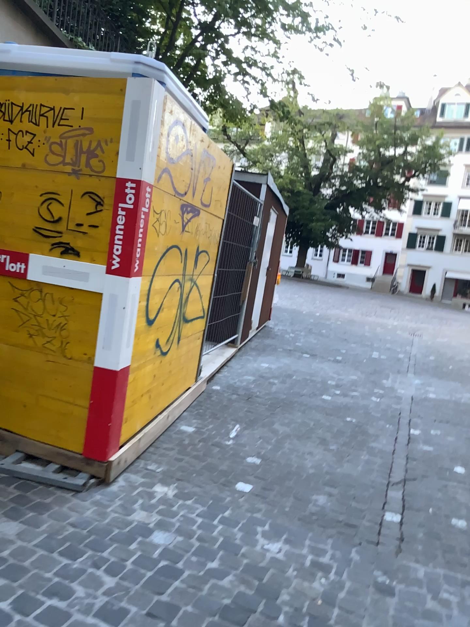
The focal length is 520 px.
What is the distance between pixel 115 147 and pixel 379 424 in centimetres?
346

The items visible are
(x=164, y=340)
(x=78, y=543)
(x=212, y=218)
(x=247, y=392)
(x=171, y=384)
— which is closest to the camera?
(x=78, y=543)

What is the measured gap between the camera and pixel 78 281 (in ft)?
9.11

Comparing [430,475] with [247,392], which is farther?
[247,392]

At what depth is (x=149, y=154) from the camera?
2.68 m

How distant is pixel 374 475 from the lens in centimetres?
365

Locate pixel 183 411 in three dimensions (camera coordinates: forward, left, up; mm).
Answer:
(4234, 412, -853)

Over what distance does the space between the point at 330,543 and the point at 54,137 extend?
2587 mm

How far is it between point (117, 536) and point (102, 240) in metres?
1.45

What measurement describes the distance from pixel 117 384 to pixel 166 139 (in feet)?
4.65

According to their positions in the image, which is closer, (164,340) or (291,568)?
(291,568)

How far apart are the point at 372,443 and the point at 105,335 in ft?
8.44

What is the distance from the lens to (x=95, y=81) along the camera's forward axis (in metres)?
2.79

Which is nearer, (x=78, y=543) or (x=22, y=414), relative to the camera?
(x=78, y=543)

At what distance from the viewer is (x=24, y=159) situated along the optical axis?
2.93 m

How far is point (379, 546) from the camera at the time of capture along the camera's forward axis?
2.62 metres

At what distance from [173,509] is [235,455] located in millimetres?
915

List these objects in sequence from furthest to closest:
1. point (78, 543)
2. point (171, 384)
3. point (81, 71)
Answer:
1. point (171, 384)
2. point (81, 71)
3. point (78, 543)

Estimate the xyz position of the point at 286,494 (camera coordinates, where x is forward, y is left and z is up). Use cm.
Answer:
(316, -32, -114)

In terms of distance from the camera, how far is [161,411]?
150 inches

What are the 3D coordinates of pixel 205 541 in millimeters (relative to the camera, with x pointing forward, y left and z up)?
(2451, 135, -1106)

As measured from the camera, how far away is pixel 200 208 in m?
3.92

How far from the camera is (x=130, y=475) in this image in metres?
2.98
